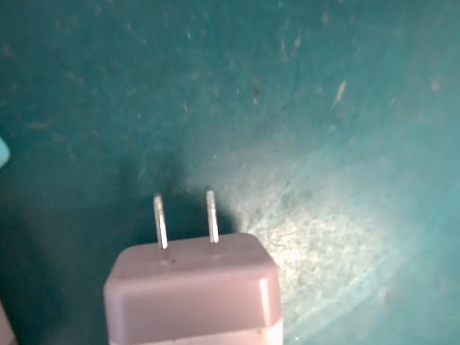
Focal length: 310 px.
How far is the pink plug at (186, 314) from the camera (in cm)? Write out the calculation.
Physical size ≈ 4.0 cm
Opposite edges: (106, 316), (281, 313)
Size in the image = √((281 − 106)² + (316 − 313)²) = 175 px
Distance from the camera = focal length × physical size ÷ size in the image = 310 × 4.0 ÷ 175 = 7.1 cm
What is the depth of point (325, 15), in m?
0.09
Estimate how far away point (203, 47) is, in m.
0.09
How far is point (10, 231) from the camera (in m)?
0.09
